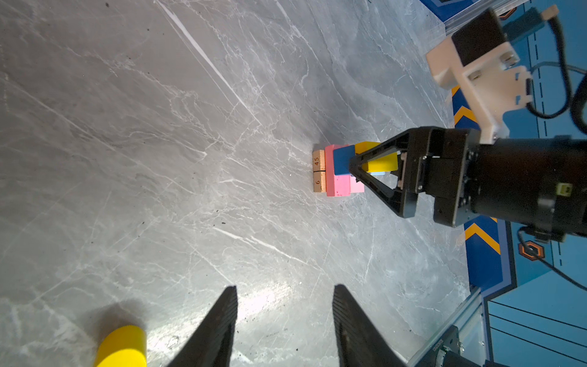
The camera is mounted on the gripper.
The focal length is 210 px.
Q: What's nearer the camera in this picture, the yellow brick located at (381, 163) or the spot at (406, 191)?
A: The spot at (406, 191), I think.
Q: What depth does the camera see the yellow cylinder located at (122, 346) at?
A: Maybe 13.5 centimetres.
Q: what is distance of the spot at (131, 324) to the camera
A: Somewhere near 15.9 centimetres.
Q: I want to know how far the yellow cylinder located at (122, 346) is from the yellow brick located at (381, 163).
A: They're about 25.2 centimetres apart.
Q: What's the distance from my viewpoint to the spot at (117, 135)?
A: I'd say 16.1 centimetres.
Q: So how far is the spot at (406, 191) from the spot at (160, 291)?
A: Close to 21.4 centimetres.
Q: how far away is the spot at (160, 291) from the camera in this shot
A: About 17.1 centimetres from the camera.
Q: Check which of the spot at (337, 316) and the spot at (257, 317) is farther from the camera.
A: The spot at (257, 317) is the farther one.
